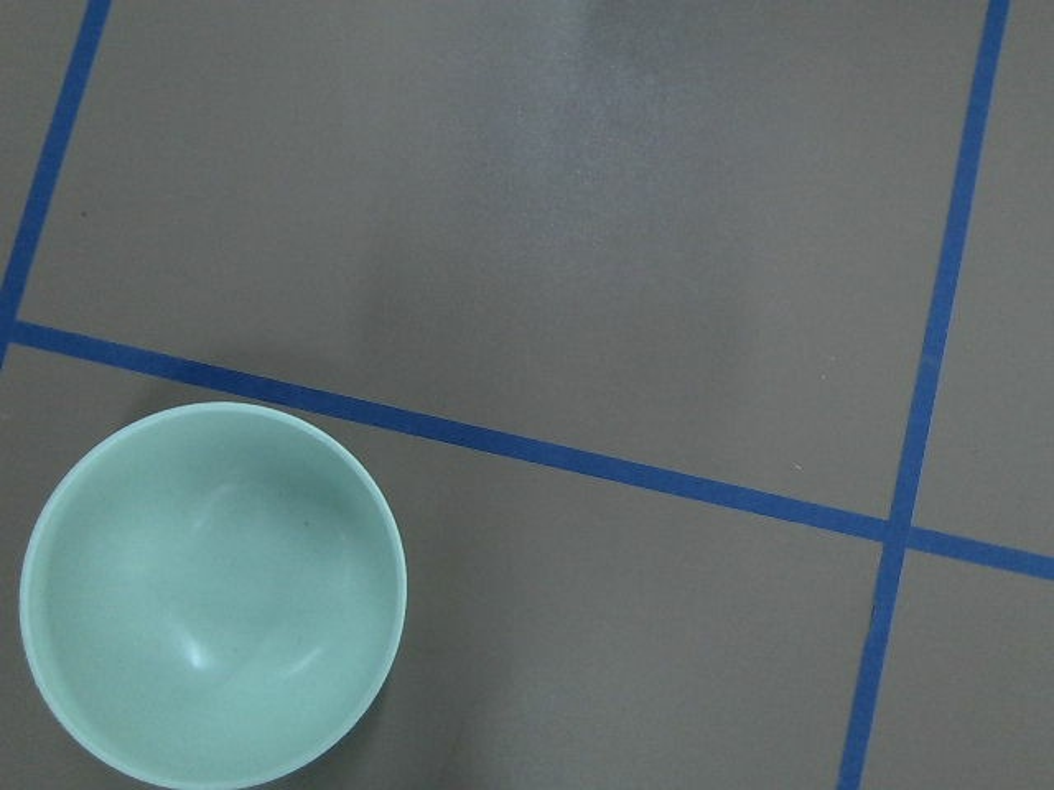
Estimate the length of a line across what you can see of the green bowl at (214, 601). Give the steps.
True span ≈ 13.3 cm
Edge pixels: (20, 596), (405, 596)
Span in the image = 405 - 20 = 385 px
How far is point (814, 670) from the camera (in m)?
0.329
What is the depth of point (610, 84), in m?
0.343
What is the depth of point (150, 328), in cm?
32.9
